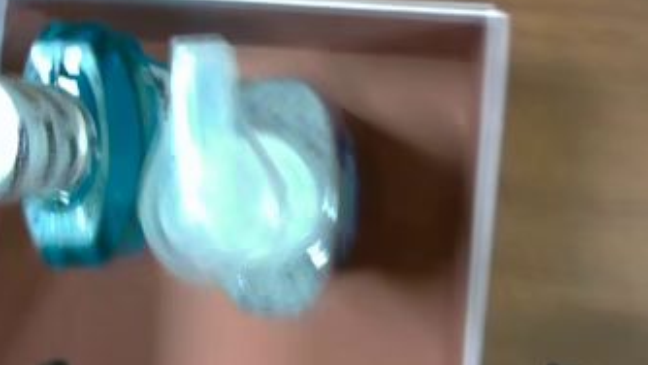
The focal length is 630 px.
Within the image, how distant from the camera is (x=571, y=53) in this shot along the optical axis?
298mm

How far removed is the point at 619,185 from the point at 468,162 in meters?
0.071

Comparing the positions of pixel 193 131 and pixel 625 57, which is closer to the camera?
pixel 193 131

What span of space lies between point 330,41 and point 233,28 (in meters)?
0.045

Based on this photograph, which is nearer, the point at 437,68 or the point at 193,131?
the point at 193,131

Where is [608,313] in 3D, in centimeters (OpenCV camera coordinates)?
(13.5, 6.2, 30.0)

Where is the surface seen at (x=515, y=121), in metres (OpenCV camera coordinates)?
(0.092, -0.030, 0.302)

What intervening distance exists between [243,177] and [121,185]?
0.171ft

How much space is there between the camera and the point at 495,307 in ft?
1.004

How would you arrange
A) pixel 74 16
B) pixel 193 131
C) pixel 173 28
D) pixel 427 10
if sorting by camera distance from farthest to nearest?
pixel 173 28, pixel 74 16, pixel 427 10, pixel 193 131

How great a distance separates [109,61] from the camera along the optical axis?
185 mm

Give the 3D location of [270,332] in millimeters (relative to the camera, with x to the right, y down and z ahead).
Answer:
(-27, 75, 320)

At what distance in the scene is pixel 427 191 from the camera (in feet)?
1.010

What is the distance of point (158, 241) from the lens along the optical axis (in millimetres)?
161

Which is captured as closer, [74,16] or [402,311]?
[74,16]

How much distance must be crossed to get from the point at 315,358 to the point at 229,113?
199mm

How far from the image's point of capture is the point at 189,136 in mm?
149

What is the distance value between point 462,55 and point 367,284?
120mm

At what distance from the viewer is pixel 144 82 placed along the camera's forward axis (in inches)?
7.66

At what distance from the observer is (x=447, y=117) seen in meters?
0.305

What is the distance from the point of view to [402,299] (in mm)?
311

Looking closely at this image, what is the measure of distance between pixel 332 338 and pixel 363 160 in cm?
9.0

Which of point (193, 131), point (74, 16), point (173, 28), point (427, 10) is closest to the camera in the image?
point (193, 131)
